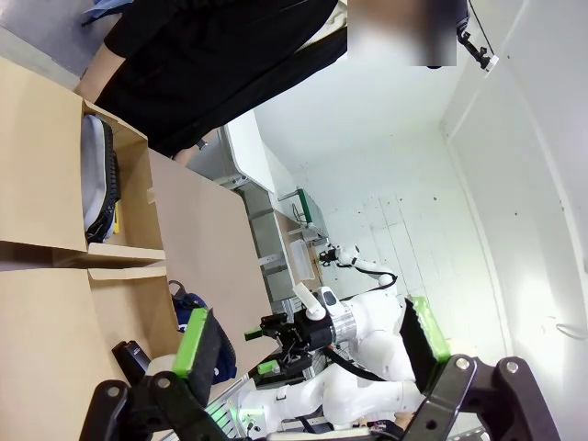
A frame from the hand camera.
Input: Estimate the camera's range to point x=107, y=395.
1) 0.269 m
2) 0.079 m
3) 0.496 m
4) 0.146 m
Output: 2) 0.079 m
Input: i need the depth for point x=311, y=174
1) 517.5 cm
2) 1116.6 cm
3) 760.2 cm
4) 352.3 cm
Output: 4) 352.3 cm
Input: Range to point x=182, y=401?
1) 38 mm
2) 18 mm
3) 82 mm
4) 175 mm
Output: 3) 82 mm
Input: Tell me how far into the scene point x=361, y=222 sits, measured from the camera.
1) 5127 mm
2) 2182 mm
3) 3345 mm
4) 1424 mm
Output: 3) 3345 mm
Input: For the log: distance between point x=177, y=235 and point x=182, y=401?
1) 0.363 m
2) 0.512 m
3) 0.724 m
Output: 3) 0.724 m
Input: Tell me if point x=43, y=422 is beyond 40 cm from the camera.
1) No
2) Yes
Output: 1) No
